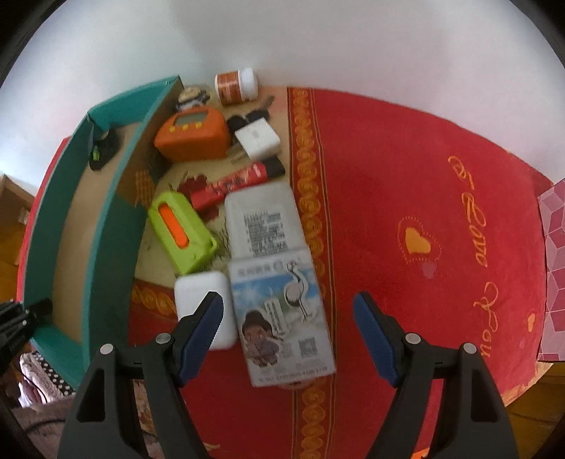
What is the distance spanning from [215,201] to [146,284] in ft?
0.311

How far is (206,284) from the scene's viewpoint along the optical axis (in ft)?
0.448

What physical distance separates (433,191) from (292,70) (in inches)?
8.01

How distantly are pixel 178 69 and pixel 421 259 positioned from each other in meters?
0.339

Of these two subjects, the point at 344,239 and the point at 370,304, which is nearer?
the point at 370,304

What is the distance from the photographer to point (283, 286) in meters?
0.136

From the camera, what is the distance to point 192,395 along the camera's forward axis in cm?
12.8

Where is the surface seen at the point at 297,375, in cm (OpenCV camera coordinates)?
(0.7, 8.9, 11.8)

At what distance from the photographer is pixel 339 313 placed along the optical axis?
148 mm

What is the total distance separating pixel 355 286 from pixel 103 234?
7.58 inches

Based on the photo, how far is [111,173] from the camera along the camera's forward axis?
0.629ft

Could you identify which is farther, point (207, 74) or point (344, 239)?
point (207, 74)

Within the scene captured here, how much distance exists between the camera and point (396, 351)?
0.200 feet

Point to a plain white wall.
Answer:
(282, 31)

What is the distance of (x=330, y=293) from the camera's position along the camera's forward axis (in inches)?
6.00

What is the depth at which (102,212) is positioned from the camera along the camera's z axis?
0.119m

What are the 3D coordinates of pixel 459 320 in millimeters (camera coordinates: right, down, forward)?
(157, 76, 140)

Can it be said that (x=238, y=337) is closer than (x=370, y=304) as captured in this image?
No
